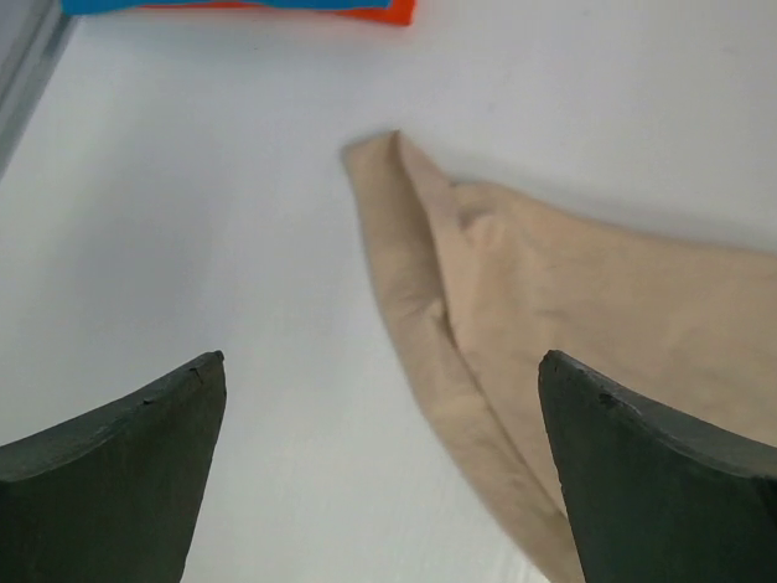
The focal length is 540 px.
end effector to the beige cloth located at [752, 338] axial:
11.7 centimeters
L/R of the beige cloth w.r.t. gripper:
right
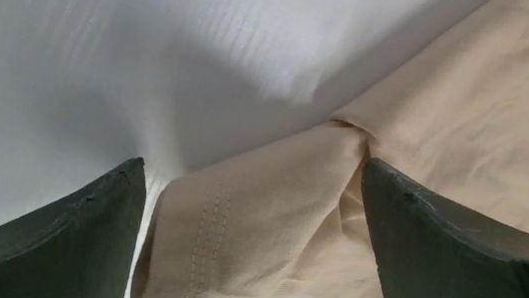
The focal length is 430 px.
end effector to the beige cloth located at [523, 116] axial:
5.0 centimeters
L/R of the beige cloth w.r.t. gripper:
right
